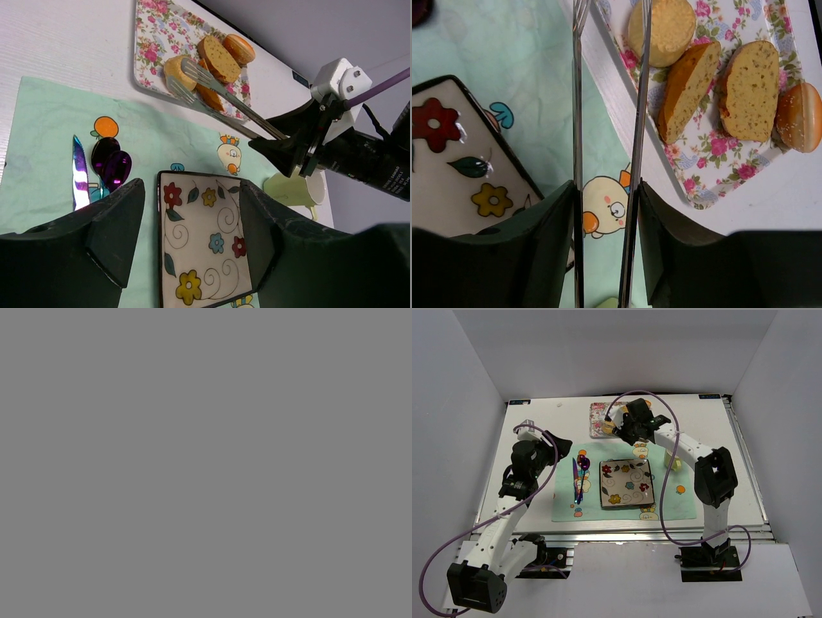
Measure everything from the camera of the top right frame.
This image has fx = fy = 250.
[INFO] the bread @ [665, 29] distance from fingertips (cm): 16.0
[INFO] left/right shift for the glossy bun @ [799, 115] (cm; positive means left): -21.9
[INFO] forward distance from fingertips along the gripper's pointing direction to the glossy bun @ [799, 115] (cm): 14.2
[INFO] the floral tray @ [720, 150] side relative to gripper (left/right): right
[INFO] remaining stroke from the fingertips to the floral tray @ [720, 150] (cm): 12.2
